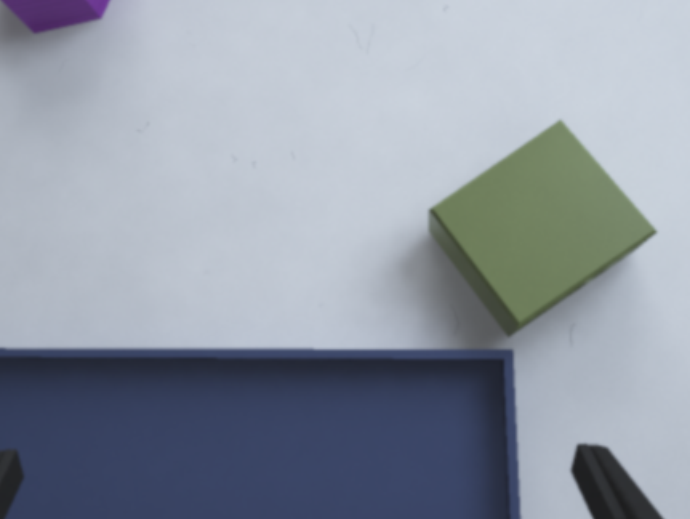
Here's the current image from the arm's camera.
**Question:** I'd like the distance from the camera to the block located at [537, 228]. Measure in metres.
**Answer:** roughly 0.162 m

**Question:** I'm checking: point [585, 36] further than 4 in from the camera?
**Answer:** yes

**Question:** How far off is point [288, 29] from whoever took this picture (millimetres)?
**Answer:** roughly 204 mm

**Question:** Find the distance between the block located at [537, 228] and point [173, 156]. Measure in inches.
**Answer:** roughly 4.1 in

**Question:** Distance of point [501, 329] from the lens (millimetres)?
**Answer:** roughly 177 mm

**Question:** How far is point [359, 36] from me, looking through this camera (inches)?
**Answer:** roughly 7.9 in

